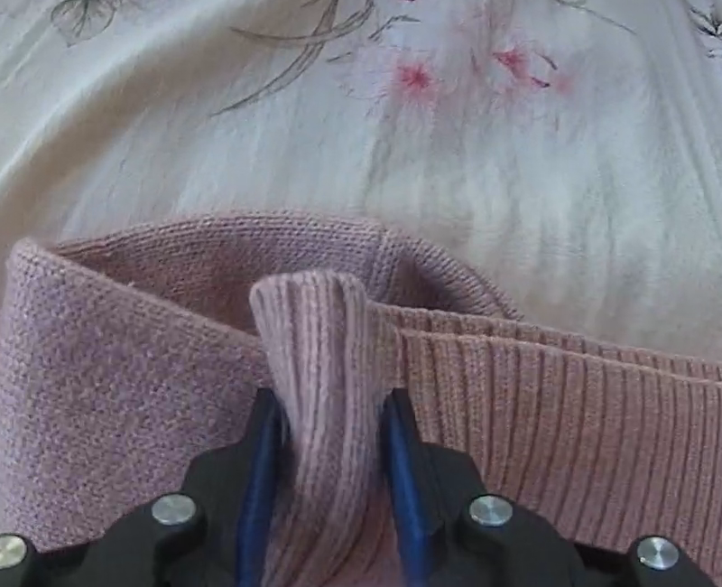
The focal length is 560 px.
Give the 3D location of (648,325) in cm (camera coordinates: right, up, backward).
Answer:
(12.5, -1.5, -21.9)

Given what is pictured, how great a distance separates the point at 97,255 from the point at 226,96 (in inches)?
3.23

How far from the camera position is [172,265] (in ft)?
0.49

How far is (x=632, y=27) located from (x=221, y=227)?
1.060 ft

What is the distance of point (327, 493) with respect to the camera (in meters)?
0.11

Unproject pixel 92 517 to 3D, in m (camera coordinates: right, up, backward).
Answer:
(-0.061, -0.052, -0.109)

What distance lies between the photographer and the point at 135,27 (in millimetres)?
192

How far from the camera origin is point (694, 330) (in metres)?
0.23

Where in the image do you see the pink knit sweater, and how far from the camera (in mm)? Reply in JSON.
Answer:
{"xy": [644, 466], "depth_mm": 163}

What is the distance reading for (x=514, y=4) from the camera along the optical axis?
0.877ft

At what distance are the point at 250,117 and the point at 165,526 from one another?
152mm

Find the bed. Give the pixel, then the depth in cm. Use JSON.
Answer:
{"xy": [58, 114], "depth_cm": 14.9}

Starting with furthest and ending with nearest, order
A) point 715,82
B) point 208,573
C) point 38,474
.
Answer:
point 715,82
point 38,474
point 208,573

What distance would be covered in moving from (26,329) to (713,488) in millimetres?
226

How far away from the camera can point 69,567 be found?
2.69 inches

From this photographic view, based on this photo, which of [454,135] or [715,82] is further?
[715,82]

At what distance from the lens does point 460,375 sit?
0.466 ft

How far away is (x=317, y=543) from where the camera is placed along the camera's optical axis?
111 mm

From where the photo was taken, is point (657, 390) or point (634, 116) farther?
point (634, 116)
